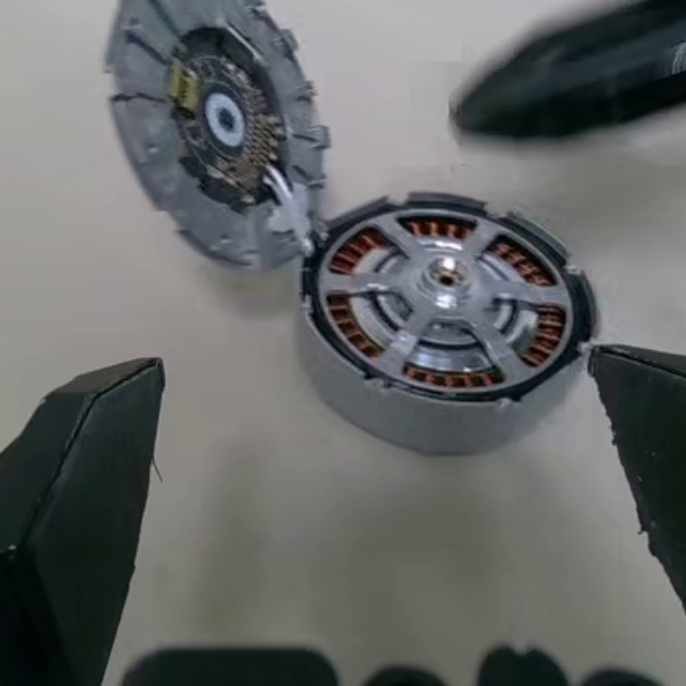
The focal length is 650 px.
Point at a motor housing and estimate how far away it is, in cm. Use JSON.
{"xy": [347, 384], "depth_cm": 16.5}
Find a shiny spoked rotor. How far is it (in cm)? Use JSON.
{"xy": [444, 288], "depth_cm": 18.0}
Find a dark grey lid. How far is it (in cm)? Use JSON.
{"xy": [217, 108], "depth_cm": 17.3}
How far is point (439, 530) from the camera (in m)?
0.15
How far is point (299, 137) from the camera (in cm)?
19.7
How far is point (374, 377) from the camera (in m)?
0.16
